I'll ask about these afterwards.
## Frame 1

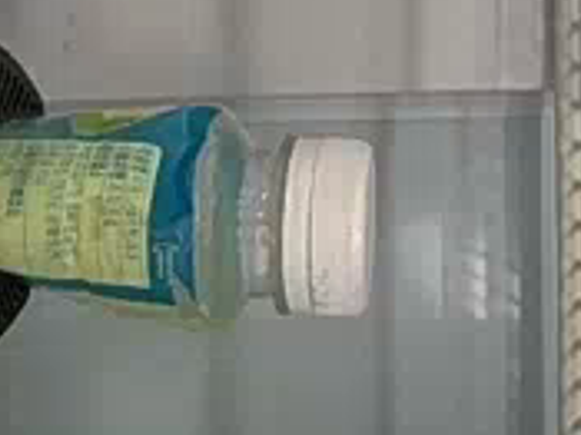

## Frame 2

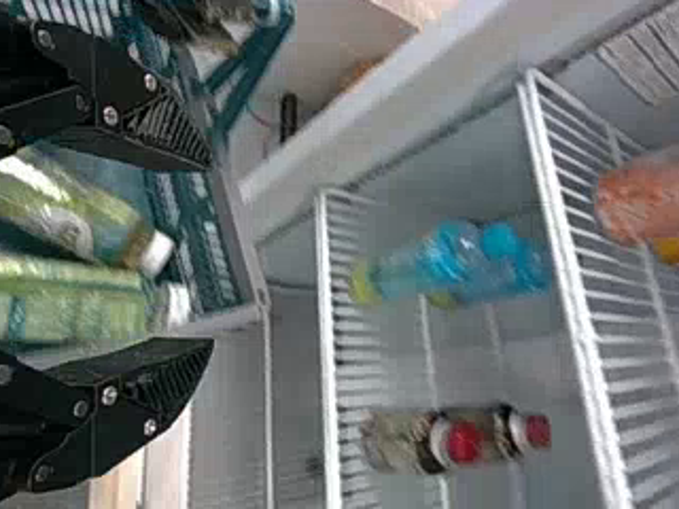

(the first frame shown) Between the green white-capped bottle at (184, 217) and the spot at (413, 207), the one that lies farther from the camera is the spot at (413, 207).
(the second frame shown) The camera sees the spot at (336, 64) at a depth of 1.429 m.
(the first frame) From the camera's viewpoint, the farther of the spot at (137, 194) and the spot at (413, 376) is the spot at (413, 376).
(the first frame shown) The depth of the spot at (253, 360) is 0.369 m.
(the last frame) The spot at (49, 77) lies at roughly 0.116 m from the camera.
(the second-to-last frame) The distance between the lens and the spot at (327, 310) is 0.160 m.
